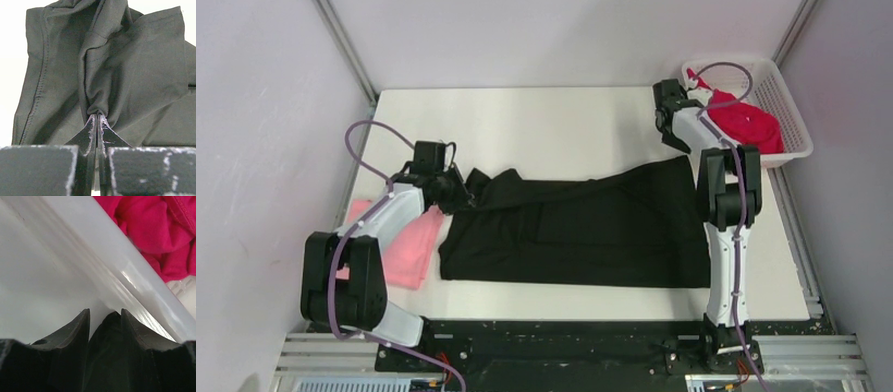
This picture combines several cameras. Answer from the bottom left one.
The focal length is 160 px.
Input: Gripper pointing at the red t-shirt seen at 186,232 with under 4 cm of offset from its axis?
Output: no
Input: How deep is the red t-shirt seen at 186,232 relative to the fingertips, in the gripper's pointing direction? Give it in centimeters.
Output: around 4.9 cm
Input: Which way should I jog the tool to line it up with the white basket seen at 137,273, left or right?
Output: right
